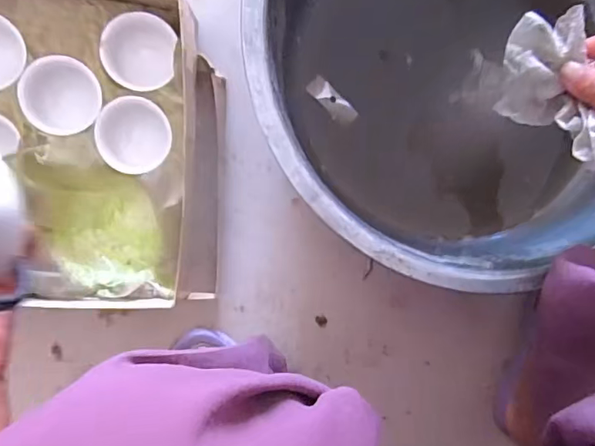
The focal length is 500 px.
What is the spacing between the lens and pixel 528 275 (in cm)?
37.5

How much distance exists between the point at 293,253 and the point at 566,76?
0.955 ft

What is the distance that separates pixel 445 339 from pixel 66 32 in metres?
0.460

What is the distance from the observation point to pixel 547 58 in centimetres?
34.1

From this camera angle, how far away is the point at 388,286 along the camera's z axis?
513 mm

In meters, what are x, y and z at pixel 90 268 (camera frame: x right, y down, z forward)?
(-0.182, 0.043, 0.466)

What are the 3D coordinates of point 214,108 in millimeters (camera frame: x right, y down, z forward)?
(-76, -106, 488)

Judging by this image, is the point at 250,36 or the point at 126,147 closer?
the point at 250,36

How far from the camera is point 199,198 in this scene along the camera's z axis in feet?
1.592

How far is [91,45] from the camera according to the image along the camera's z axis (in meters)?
0.454

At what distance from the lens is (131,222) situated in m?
0.491

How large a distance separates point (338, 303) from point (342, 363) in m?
0.064

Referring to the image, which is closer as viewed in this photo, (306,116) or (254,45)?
(254,45)

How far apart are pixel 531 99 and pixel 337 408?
11.25 inches

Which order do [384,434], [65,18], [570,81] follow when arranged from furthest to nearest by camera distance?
1. [384,434]
2. [65,18]
3. [570,81]

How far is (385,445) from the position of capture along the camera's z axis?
1.661 feet

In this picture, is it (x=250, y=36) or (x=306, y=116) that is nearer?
(x=250, y=36)

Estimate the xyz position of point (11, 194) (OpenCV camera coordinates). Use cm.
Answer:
(-17.9, -1.6, 33.9)

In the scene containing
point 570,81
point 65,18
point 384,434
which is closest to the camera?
point 570,81

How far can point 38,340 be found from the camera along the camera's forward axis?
49.8 cm

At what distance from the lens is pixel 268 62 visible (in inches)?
14.81

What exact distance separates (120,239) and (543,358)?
0.395 metres

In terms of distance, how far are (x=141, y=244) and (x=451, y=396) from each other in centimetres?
35.6
